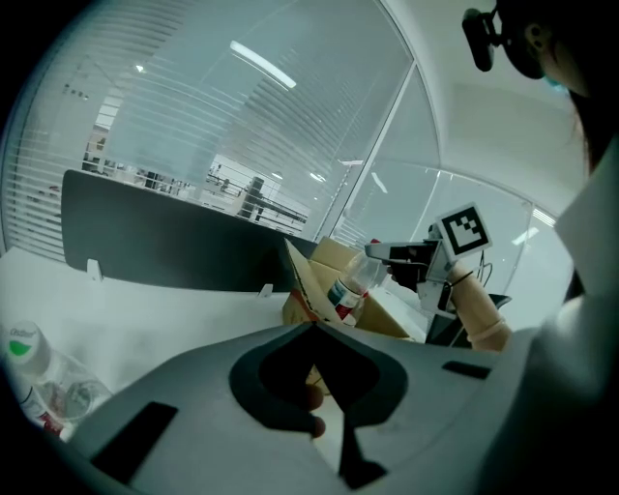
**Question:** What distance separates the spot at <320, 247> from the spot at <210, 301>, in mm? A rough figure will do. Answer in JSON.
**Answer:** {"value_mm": 369}

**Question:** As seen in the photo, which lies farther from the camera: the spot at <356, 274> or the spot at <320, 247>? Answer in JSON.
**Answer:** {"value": "spot at <320, 247>"}

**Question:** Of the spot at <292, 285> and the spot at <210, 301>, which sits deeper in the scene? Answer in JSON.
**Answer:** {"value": "spot at <292, 285>"}

